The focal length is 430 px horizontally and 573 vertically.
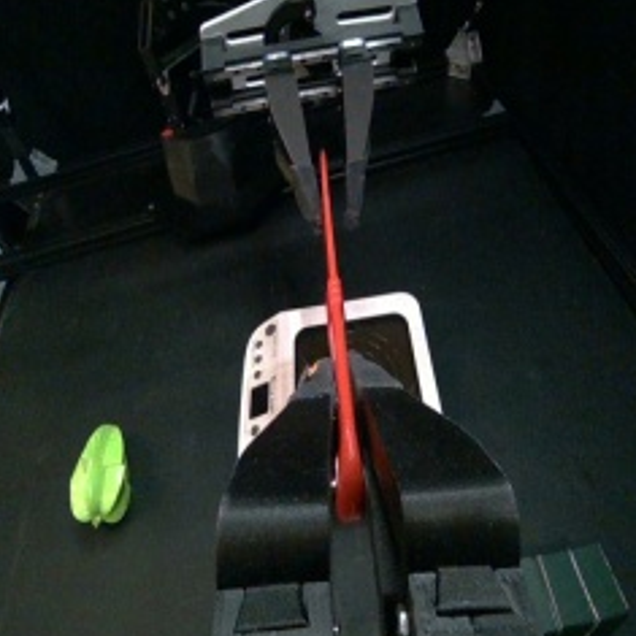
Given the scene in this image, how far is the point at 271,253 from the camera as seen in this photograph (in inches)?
22.20

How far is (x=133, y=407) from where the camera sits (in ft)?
1.502

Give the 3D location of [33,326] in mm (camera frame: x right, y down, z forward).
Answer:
(-376, 8, 560)

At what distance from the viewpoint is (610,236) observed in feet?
1.543

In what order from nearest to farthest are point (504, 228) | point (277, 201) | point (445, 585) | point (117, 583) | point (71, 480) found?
point (445, 585)
point (117, 583)
point (71, 480)
point (504, 228)
point (277, 201)

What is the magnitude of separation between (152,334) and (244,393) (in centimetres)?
16.5

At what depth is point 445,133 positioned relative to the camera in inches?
24.81

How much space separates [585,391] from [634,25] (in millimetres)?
268

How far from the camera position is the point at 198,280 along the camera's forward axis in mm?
557

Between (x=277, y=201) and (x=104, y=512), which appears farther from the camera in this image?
(x=277, y=201)

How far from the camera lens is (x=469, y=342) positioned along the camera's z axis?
0.440 meters

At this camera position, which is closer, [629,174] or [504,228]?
[629,174]

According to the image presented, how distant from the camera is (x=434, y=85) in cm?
74.1

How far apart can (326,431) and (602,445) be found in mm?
365

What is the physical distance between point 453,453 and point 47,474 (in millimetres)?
468

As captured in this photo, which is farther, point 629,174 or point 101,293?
point 101,293

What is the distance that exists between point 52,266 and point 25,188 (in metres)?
0.155

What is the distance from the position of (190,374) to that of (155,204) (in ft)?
0.776

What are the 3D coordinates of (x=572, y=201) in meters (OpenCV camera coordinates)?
(0.312, -0.107, 0.516)

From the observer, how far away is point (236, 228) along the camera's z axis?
581 mm

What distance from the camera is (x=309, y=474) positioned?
0.269ft

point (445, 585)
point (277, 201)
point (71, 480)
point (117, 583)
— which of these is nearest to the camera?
point (445, 585)

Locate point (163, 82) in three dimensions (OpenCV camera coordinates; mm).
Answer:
(-188, -215, 521)
